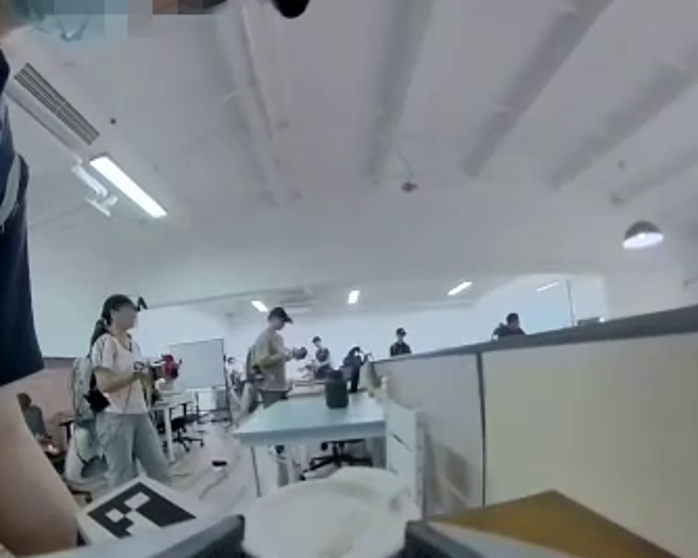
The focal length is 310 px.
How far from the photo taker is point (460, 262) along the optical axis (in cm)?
432.8

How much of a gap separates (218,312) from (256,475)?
14.745 ft

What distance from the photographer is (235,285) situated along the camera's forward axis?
423.1 centimetres

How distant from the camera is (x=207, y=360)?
5.221 m

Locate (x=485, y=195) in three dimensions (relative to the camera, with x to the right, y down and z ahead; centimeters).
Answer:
(192.9, -124.2, 448.2)

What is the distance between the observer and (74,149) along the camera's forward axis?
1.982 meters

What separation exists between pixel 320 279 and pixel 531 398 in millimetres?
3810

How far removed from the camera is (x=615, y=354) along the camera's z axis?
352mm

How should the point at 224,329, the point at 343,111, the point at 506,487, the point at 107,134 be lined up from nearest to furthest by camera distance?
the point at 506,487 → the point at 107,134 → the point at 343,111 → the point at 224,329

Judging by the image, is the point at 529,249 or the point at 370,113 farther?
the point at 529,249

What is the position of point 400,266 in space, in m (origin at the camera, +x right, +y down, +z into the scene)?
(0.685, -0.177, 4.313)

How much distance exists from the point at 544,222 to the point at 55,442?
648.9cm

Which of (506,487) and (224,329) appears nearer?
(506,487)

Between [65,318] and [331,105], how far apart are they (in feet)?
13.002

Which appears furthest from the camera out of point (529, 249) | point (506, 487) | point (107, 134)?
point (529, 249)

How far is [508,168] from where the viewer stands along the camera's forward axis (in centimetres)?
428.0

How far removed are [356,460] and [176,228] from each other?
3975 millimetres

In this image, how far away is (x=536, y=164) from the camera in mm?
4153

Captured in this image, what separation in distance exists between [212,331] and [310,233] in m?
2.486

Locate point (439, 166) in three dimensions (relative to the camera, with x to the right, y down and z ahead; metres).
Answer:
(1.211, -1.545, 4.309)

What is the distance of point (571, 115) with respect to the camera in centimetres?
326.0

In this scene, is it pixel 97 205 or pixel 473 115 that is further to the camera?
pixel 473 115

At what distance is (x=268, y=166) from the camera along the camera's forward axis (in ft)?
11.742
